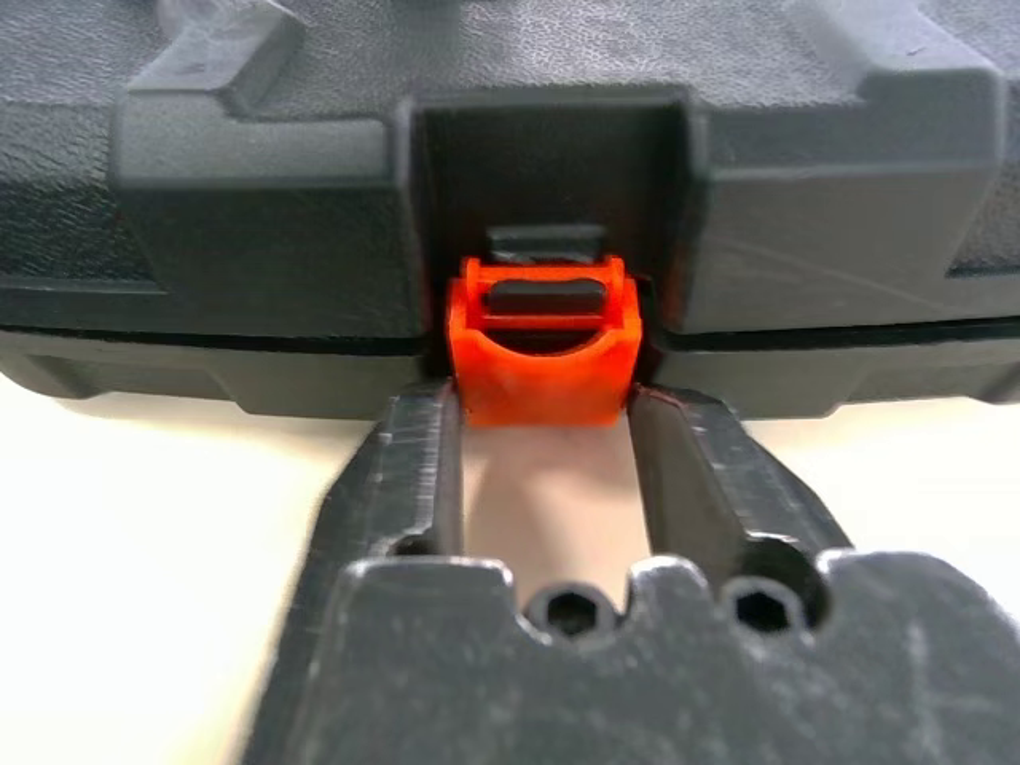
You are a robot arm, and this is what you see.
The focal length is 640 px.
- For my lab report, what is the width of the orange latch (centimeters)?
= 2.6
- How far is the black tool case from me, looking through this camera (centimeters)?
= 7.5
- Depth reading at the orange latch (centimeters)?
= 9.4
